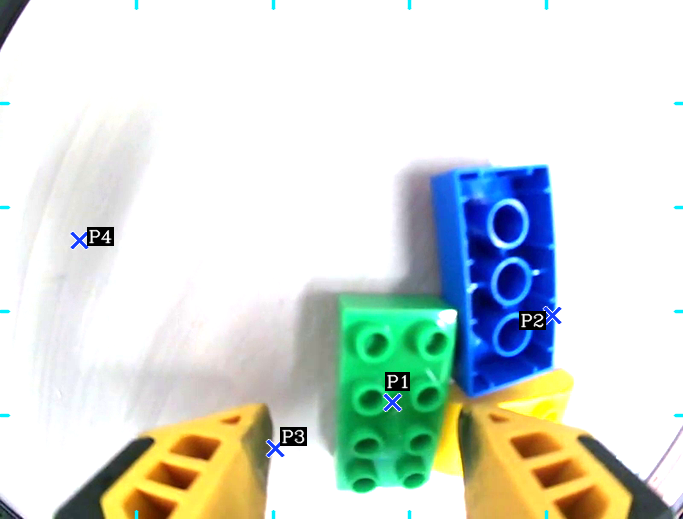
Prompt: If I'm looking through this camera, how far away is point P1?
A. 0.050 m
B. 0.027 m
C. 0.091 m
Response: C

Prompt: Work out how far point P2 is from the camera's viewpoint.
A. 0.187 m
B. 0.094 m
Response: B

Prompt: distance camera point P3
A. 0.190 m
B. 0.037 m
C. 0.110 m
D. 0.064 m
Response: C

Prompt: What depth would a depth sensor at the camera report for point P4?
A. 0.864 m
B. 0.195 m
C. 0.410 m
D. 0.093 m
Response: D

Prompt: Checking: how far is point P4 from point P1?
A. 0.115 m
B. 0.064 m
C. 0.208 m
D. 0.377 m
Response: A

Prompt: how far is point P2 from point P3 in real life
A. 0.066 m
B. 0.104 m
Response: B

